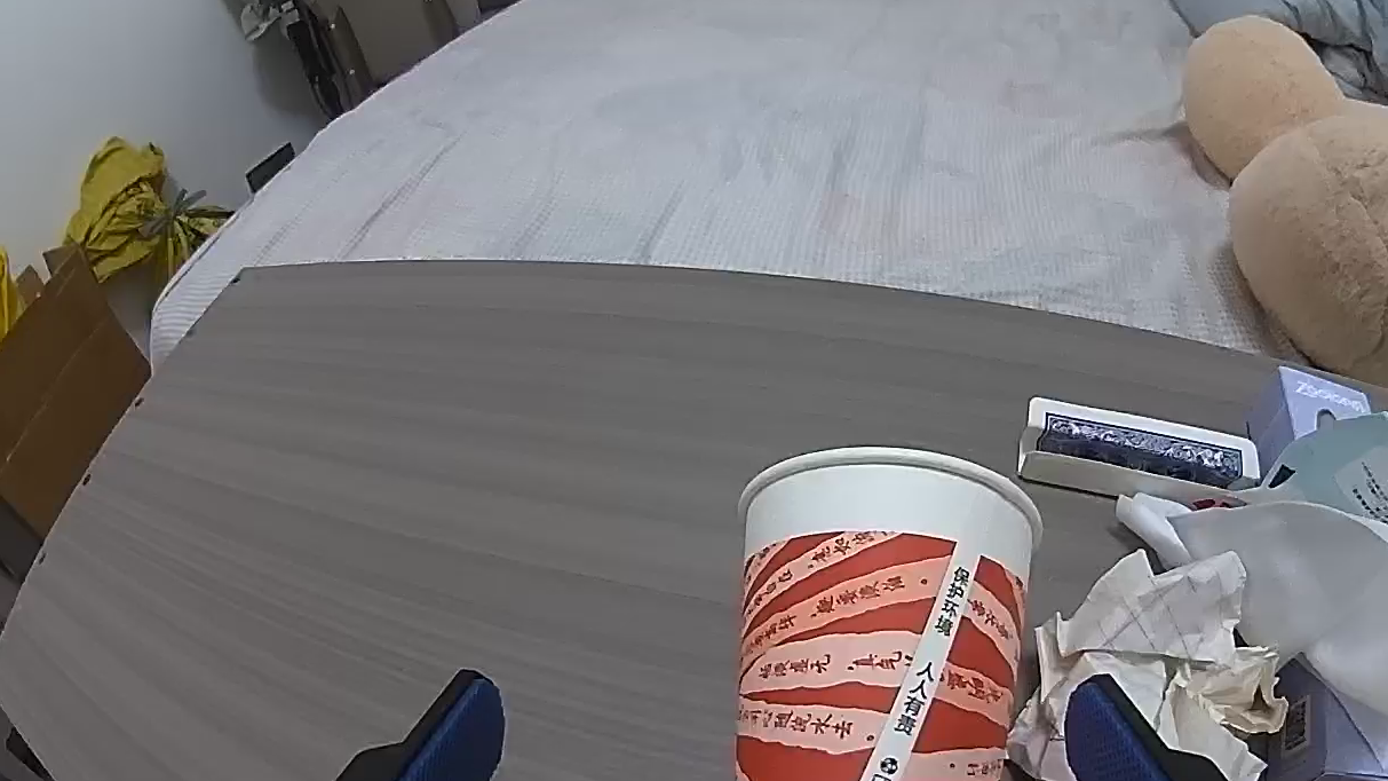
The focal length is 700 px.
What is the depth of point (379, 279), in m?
0.313
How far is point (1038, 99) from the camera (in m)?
0.640
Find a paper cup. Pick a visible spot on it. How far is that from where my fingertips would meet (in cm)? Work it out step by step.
Where the fingertips would meet: at (785, 664), depth ≈ 13.1 cm
Paper cup: at (883, 581), depth ≈ 13.0 cm
Ahead = object depth - fingertip depth = 13.0 - 13.1 = -0.1 cm
Right of the fingertips ≈ 1.9 cm
Down from the fingertips ≈ -1.6 cm
Distance = √(ahead² + right² + down²) = √((-0.1)² + 1.9² + (-1.6)²) = 2.5 cm
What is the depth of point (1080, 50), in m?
0.766
